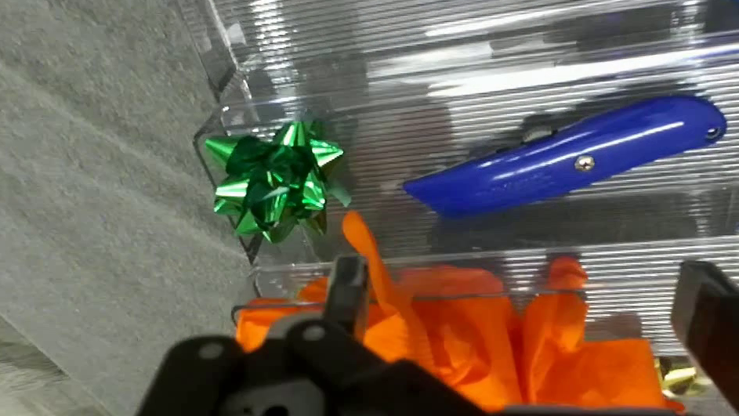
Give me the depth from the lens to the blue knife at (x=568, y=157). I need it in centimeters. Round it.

I'd estimate 24 cm.

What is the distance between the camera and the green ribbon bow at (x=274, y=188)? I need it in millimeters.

Around 273 mm.

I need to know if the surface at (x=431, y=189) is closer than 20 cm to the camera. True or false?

false

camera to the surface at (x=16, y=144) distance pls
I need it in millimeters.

The depth is 386 mm.

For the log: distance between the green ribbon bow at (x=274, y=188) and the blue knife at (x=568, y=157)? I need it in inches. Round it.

My estimate is 5 in.

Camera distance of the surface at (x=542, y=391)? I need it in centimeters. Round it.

Looks like 25 cm.

